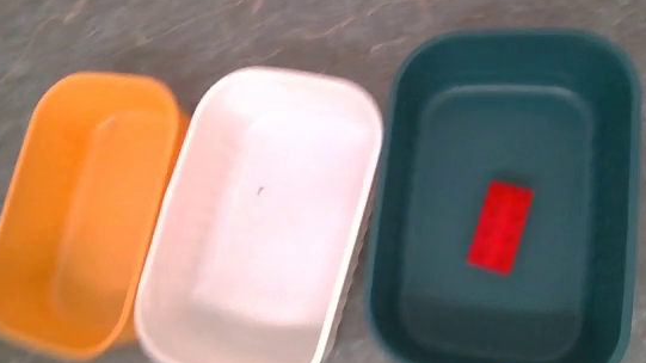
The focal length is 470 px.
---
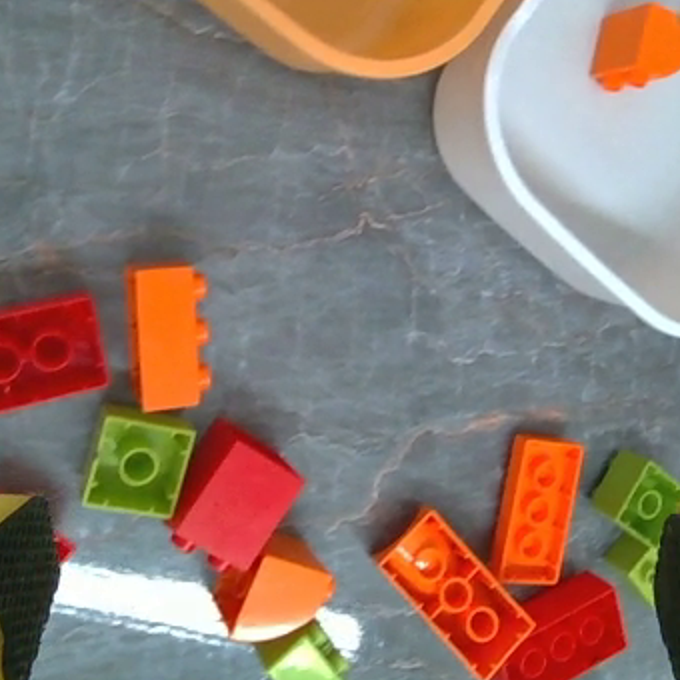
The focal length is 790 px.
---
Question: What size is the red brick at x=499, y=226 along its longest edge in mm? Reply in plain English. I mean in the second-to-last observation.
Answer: Around 66 millimeters long.

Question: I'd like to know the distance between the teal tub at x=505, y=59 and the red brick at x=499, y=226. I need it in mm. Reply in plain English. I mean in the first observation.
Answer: I get 126 millimeters.

